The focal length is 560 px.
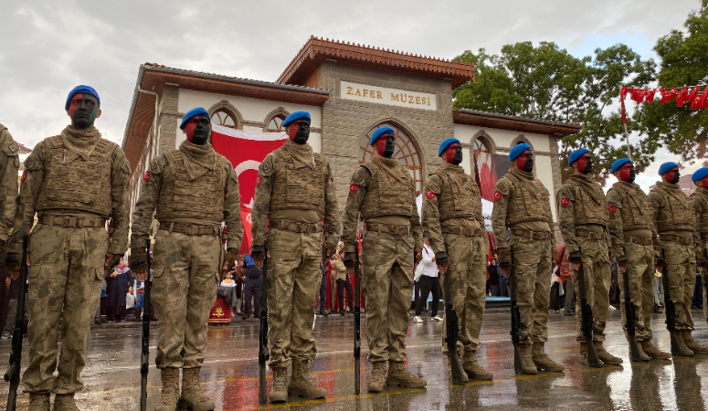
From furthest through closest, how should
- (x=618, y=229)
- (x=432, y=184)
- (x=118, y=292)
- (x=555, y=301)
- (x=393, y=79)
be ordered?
1. (x=393, y=79)
2. (x=555, y=301)
3. (x=118, y=292)
4. (x=618, y=229)
5. (x=432, y=184)

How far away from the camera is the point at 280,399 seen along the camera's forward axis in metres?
4.48

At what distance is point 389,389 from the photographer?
5.04 m

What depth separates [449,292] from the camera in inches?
220

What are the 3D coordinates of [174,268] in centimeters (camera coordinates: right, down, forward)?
(-143, 50, 447)

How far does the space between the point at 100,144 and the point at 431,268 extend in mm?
10070

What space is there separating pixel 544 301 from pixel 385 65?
15.5 meters

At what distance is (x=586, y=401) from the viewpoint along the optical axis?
4.36 meters

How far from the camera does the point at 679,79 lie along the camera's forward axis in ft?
85.8

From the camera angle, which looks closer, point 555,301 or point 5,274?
point 5,274

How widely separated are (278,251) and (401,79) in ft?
57.2

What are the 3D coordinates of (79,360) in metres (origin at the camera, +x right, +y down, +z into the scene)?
(-2.05, 1.16, 4.20)

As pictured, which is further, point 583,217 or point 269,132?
point 269,132

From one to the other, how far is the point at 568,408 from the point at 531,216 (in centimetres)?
269

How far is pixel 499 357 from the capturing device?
7.10m

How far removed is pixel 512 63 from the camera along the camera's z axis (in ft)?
110

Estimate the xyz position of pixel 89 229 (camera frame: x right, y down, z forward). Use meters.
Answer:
(-2.02, 0.19, 4.31)

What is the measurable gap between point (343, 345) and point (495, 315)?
7.79 meters

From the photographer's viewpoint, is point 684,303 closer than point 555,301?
Yes

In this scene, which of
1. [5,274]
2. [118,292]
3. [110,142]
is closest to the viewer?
[110,142]

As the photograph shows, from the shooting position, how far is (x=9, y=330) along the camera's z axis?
31.7ft

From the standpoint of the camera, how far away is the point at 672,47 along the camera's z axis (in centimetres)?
2755

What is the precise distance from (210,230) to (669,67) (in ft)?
95.6
